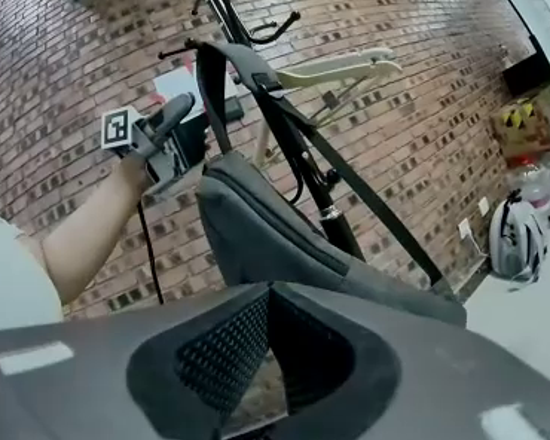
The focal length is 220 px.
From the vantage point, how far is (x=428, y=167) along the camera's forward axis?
3.202 ft

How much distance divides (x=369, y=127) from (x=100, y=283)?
1306mm

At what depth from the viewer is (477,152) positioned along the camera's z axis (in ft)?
3.457

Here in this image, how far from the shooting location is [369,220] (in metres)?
0.929

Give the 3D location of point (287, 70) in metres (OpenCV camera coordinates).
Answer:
(0.026, -0.300, 0.390)

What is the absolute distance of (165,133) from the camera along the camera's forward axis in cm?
32.2

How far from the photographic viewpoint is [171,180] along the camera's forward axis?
34.5 centimetres

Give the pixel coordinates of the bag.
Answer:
(275, 237)

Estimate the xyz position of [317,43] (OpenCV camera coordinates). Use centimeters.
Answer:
(20.1, -80.5, 82.8)

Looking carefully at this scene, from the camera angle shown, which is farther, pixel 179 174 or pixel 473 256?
pixel 473 256

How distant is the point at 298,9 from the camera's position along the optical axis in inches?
31.40

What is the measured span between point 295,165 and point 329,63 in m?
0.218

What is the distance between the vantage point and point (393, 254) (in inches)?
37.91

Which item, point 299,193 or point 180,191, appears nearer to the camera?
point 299,193

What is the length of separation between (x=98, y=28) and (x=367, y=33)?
1.374 meters

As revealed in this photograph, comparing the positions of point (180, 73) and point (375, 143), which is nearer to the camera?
point (180, 73)

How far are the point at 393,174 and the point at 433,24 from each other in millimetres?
1189

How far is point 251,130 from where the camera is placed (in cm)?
81.3
